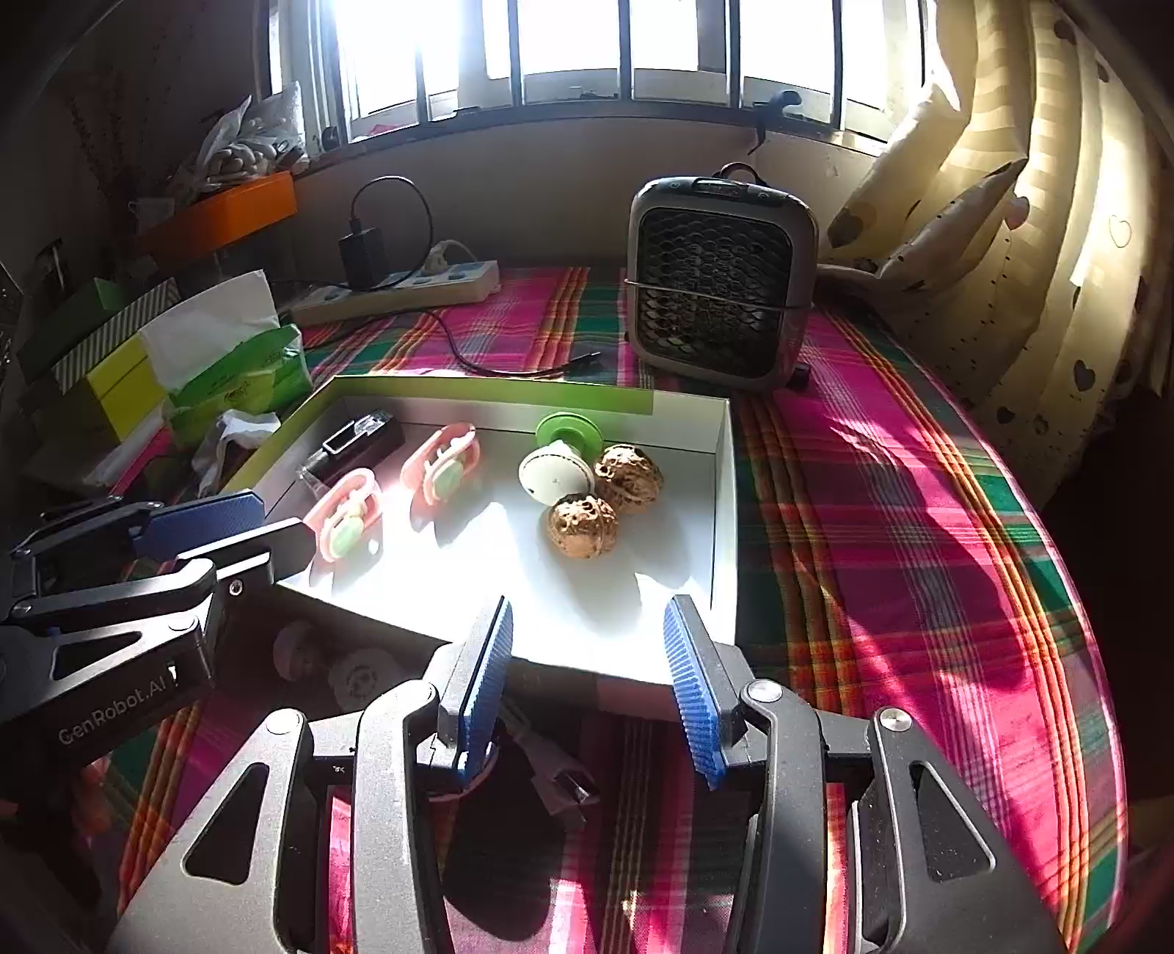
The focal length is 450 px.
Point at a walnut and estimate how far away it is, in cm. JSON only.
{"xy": [629, 478], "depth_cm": 19.1}
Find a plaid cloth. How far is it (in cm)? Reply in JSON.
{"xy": [899, 571], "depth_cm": 17.4}
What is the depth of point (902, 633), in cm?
15.2
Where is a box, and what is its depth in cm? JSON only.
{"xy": [588, 641], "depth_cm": 16.3}
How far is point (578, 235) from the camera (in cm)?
52.7
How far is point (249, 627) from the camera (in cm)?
16.5
